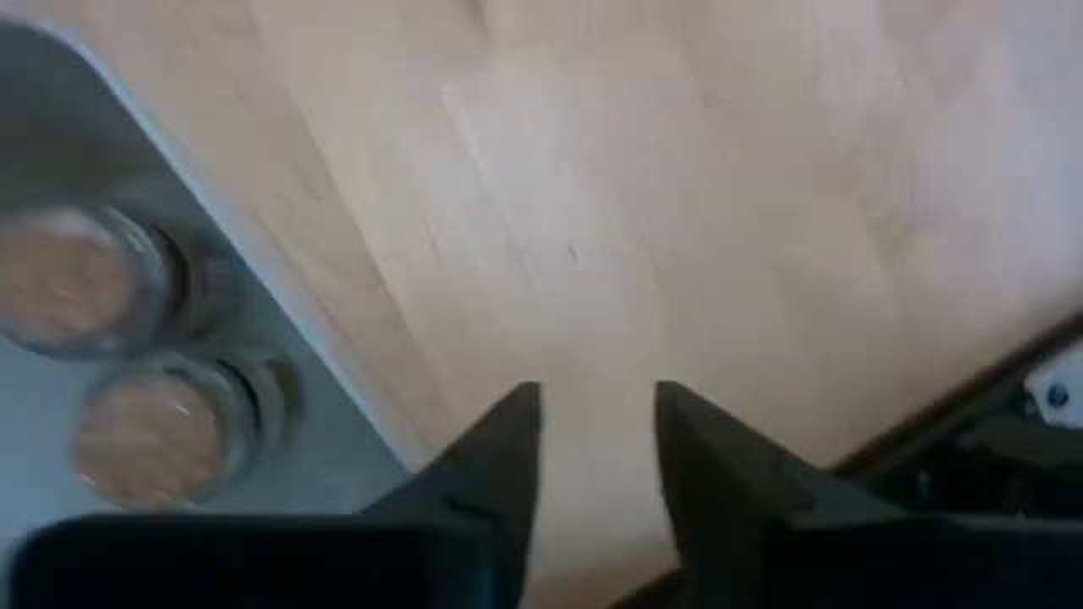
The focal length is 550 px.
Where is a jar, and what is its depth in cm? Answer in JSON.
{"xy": [114, 290], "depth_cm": 12.5}
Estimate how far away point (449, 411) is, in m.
0.197
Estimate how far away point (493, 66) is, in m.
0.204
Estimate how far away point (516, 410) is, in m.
0.088
